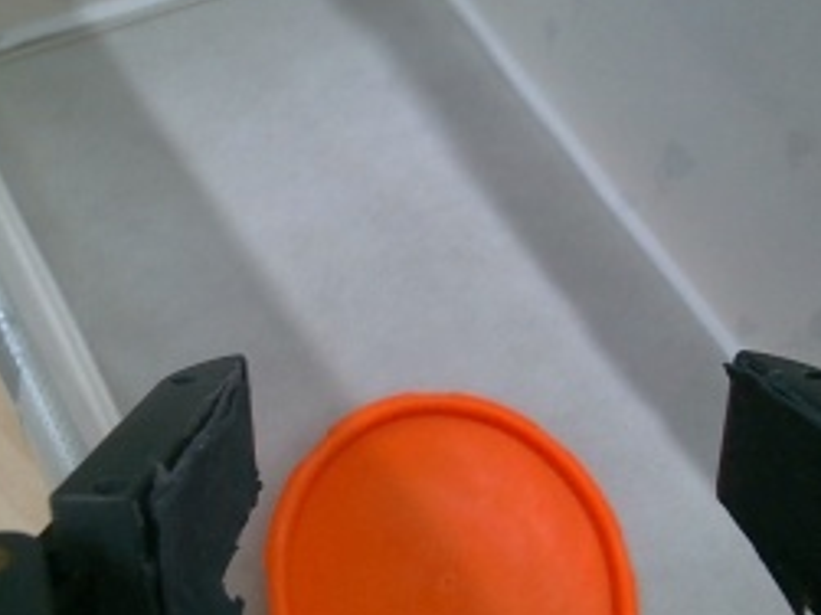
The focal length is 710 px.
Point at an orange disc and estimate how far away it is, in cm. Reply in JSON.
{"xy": [453, 606], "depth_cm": 28.2}
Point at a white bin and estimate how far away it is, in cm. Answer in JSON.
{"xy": [505, 175], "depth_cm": 37.1}
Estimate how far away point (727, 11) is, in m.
0.281
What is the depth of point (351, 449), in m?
0.297
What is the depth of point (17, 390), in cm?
10.5
